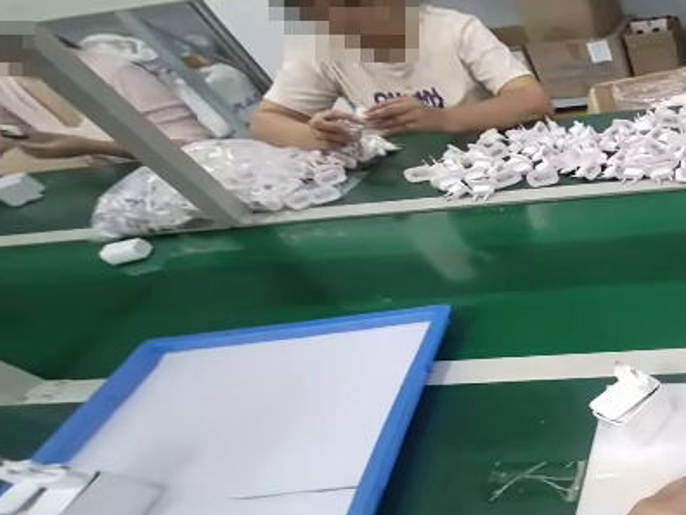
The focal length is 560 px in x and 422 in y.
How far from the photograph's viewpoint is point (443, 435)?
1.778 feet

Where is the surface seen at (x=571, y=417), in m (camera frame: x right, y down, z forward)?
(0.161, 0.177, 0.469)

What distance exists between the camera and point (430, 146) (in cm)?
124.3

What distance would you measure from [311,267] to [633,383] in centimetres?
89.7

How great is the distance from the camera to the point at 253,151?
1398 mm

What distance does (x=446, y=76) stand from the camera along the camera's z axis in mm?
1284

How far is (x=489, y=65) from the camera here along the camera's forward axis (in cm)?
122.3

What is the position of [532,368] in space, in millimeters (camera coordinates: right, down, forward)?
(147, 131, 541)

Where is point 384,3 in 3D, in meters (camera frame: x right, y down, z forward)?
(0.076, -0.533, 1.135)

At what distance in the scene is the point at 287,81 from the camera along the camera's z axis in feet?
4.671

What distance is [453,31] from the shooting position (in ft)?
4.114

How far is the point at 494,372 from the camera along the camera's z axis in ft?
1.886

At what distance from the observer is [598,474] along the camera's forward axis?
1.296ft
